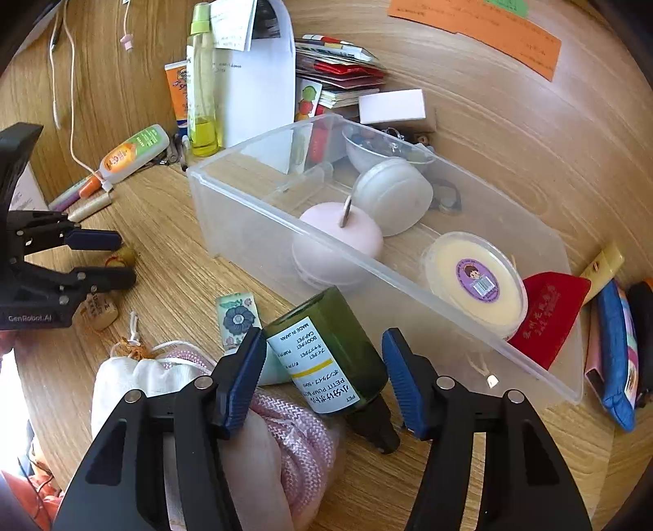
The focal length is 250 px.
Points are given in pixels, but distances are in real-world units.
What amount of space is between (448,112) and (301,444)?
13.45 inches

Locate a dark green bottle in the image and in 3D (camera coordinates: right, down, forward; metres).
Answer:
(331, 360), at (0.004, 0.035, 0.095)

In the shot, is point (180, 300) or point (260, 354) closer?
point (260, 354)

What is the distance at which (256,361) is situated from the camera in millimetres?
94

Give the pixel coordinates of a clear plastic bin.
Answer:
(261,229)

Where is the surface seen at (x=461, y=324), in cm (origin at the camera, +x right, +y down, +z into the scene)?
(5.5, 2.1, 8.7)

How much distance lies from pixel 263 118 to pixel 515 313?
0.292 meters

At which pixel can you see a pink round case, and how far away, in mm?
(362, 231), 155 mm

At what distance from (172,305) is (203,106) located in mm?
248

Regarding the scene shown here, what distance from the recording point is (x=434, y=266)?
116mm

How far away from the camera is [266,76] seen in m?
0.202

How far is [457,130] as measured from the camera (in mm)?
238

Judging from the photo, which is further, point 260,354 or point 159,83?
point 159,83

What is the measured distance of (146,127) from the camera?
27.2 centimetres

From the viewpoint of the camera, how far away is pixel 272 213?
0.111 meters

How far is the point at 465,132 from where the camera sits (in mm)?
233

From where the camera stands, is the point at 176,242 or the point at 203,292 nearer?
the point at 203,292

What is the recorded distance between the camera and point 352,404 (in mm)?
94

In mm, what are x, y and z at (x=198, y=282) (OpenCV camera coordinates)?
(-91, 8, 170)

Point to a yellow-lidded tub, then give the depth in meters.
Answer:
[476,278], 0.114 meters

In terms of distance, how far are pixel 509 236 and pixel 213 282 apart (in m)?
0.256
